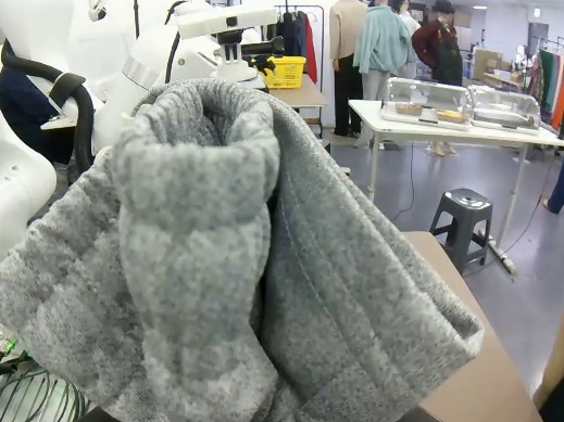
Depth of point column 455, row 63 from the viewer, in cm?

328.6 cm.

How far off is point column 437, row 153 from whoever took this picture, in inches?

153.5 in.

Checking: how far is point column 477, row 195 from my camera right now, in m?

2.118 m.

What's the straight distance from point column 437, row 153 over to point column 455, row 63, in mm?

994 mm.

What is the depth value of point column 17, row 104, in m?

2.174 m.

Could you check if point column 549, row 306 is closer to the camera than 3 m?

Yes.

